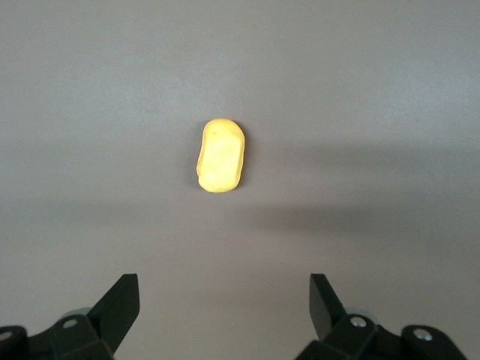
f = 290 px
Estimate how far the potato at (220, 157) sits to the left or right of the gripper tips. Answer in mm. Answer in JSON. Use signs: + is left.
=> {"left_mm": 15}
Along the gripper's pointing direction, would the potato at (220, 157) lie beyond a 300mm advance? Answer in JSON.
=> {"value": false}
